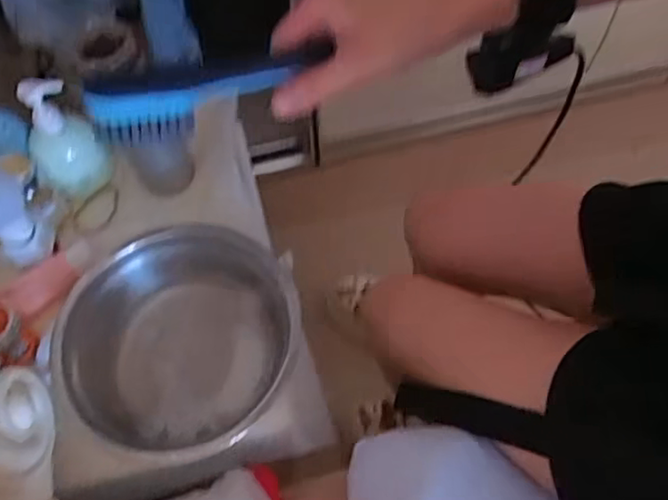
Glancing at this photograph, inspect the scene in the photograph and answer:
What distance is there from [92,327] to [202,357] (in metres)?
0.113

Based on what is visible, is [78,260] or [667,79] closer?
[78,260]

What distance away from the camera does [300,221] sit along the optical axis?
1.192m

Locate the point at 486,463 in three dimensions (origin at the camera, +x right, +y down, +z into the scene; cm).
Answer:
(12.4, 17.4, 50.8)

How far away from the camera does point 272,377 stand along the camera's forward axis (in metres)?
0.618

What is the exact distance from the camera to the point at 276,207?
1.165 metres

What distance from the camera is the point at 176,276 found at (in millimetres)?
646

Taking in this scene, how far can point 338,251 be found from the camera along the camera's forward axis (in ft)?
4.072

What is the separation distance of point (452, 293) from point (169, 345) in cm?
29.5

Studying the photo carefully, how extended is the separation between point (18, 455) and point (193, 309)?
0.703ft

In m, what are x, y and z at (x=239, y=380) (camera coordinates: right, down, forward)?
(-0.094, 0.129, 0.615)

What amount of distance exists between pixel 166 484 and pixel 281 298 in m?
0.210

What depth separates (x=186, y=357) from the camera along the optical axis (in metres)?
0.625

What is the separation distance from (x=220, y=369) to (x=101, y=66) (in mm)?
306

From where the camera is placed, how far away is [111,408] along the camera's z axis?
592 millimetres

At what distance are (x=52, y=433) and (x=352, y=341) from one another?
68.8 centimetres

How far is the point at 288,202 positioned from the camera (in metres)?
1.163

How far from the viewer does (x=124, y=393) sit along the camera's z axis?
60.4 centimetres

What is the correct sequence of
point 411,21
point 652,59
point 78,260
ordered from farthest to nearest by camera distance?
1. point 652,59
2. point 78,260
3. point 411,21

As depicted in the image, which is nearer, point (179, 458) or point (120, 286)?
point (179, 458)

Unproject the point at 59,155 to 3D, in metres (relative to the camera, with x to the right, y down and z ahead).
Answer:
(-0.301, -0.104, 0.682)

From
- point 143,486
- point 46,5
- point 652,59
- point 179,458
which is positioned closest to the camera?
point 179,458

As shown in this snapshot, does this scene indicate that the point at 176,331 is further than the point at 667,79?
No
